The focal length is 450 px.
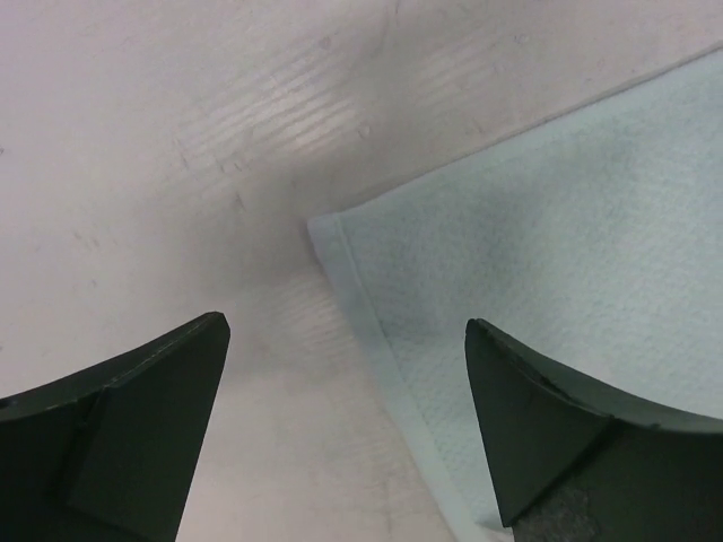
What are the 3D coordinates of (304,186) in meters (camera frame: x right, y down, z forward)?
(-0.019, -0.031, 0.156)

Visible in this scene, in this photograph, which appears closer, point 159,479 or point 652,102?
point 159,479

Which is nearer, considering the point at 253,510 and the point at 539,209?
the point at 539,209

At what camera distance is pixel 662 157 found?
0.490 feet

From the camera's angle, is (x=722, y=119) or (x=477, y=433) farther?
(x=477, y=433)

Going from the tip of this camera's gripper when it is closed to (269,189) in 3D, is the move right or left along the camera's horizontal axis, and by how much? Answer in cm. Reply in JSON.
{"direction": "left", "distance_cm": 2.7}

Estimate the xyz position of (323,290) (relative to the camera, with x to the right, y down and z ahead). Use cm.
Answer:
(-1.4, 0.6, 17.1)

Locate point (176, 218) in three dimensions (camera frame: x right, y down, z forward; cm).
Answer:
(-6.6, -2.1, 16.1)

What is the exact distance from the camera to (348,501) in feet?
0.699

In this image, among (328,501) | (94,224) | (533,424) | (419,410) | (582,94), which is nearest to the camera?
(533,424)

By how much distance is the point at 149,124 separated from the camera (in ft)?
0.488

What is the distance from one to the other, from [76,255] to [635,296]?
8.46 inches

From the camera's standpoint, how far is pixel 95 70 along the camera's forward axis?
0.143 m

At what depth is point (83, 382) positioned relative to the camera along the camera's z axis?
0.087 m

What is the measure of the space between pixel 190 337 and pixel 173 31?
0.096 meters

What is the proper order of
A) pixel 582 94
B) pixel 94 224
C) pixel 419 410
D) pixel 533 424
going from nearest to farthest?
1. pixel 533 424
2. pixel 582 94
3. pixel 94 224
4. pixel 419 410

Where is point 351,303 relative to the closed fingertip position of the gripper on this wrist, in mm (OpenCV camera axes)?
(2, -7, 24)

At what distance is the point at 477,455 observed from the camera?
0.657 ft

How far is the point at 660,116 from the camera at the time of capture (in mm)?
145

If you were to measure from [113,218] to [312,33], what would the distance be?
96 millimetres

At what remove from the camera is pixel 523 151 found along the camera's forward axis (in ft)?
0.492

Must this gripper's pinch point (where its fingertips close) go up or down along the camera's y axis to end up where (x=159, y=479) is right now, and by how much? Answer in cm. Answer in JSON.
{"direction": "down", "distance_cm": 3.0}

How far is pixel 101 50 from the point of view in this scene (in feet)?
0.460

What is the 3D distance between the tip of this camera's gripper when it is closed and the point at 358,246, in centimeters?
3.2

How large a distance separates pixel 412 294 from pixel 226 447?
113 mm

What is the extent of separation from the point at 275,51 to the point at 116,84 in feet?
0.176

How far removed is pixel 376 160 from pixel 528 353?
81 mm
